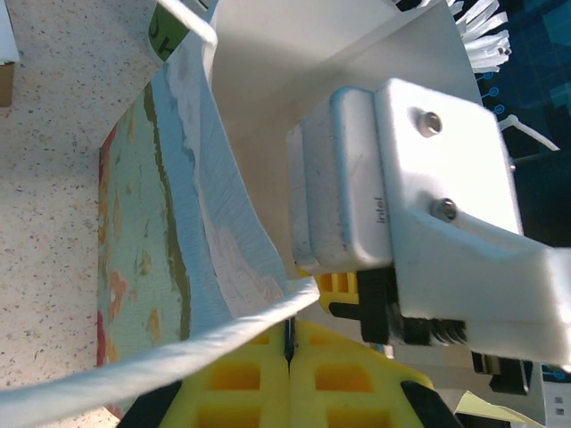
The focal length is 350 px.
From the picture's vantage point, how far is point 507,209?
0.09 m

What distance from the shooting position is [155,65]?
0.37 metres

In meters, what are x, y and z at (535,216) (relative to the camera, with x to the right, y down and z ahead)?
(0.078, 0.001, 0.107)

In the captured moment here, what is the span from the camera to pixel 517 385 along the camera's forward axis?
101 millimetres

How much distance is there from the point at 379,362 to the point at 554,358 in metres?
0.03

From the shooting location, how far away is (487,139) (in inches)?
3.44

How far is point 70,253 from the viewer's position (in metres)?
0.28

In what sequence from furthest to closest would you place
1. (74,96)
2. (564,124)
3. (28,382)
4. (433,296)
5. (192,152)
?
(564,124) → (74,96) → (28,382) → (192,152) → (433,296)

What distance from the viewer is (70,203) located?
286mm

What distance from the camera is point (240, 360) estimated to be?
70mm

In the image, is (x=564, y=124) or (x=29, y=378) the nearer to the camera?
(x=29, y=378)

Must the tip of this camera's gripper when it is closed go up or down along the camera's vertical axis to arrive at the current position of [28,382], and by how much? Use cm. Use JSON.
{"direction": "down", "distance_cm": 8.5}

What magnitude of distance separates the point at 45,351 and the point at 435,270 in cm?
29.3

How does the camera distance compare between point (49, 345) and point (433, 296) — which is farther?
point (49, 345)

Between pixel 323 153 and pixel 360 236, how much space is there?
0.066 ft

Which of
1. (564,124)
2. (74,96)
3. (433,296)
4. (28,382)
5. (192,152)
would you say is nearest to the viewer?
(433,296)

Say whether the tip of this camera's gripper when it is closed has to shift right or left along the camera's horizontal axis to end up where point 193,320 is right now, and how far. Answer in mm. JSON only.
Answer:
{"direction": "left", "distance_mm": 35}

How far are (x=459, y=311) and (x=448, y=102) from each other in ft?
0.16

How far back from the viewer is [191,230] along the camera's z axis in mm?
125

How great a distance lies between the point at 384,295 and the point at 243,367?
0.03m

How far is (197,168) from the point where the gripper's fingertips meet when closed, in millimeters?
65

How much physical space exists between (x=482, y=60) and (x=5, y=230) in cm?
55.7

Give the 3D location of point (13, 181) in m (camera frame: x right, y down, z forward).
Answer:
(-0.210, -0.025, 0.265)

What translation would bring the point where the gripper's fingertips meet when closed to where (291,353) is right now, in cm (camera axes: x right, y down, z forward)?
(0.0, -0.5, -2.1)

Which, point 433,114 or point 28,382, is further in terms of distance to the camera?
point 28,382

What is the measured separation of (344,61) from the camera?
0.23m

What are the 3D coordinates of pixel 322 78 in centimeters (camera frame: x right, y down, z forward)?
(2.6, -9.4, 24.0)
